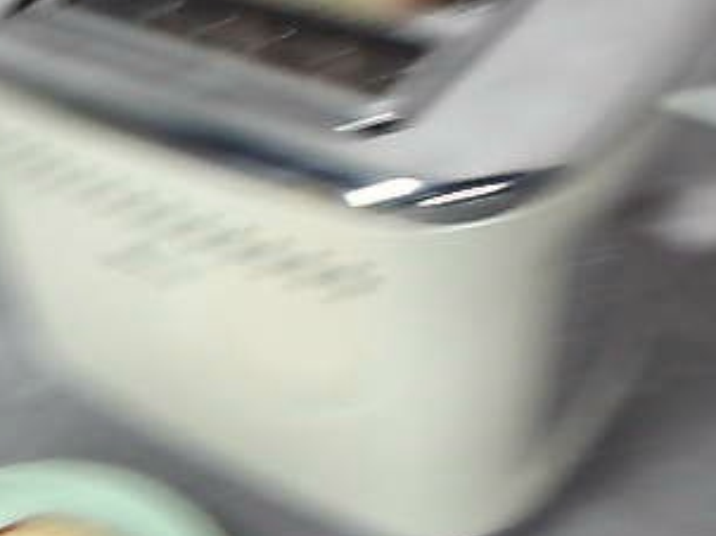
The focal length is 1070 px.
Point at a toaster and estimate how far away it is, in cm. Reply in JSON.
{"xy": [325, 243], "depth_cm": 29.9}
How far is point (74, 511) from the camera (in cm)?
43.0
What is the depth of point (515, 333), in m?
0.313
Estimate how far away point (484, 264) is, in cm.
29.0
